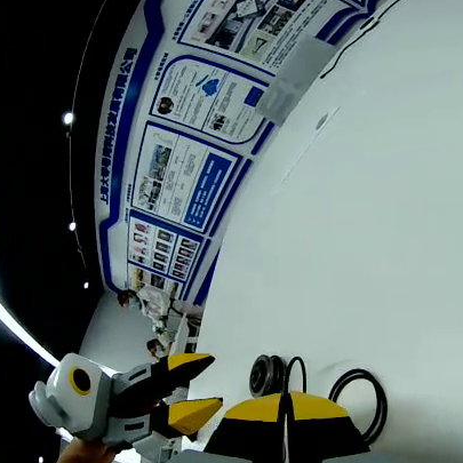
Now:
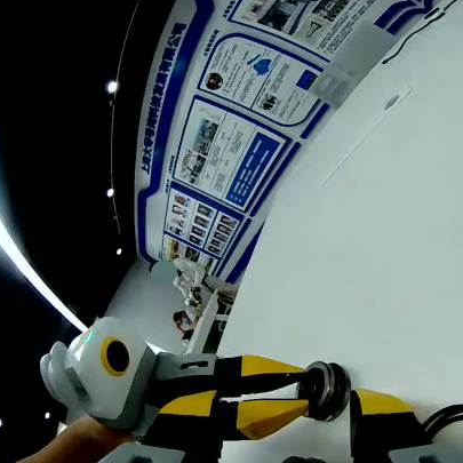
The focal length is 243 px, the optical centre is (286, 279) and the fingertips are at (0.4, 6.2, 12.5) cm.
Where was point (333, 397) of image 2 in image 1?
[273, 379]
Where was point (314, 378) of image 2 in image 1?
[260, 368]
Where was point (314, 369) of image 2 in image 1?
[260, 361]
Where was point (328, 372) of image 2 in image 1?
[269, 362]
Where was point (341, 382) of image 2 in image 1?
[279, 369]
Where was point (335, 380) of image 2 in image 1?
[274, 368]
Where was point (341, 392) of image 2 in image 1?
[279, 376]
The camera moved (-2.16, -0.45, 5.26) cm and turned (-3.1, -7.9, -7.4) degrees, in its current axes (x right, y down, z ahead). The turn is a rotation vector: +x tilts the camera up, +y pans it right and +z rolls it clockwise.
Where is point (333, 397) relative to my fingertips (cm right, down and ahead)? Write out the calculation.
Match in image 1: (273, 379)
Lens distortion: too large to triangulate
Depth by eye ≈ 14.0 cm
Right of the camera ≈ 3.0 cm
Down from the camera ≈ 7.5 cm
Offset = (right, down, depth) - fingertips = (3.0, 7.5, 14.0) - (0.4, 6.2, 12.5) = (2.6, 1.3, 1.5) cm
If I closed now, would that point be between the fingertips? maybe
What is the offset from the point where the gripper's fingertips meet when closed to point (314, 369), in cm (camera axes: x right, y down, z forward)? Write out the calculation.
Match in image 1: (260, 361)
Lens distortion: too large to triangulate
Depth by eye ≈ 16.2 cm
Right of the camera ≈ 2.0 cm
Down from the camera ≈ 6.4 cm
Offset = (right, down, depth) - fingertips = (2.0, 6.4, 16.2) - (0.4, 6.2, 12.5) = (1.6, 0.2, 3.7) cm
If I closed now, would that point be between the fingertips? no
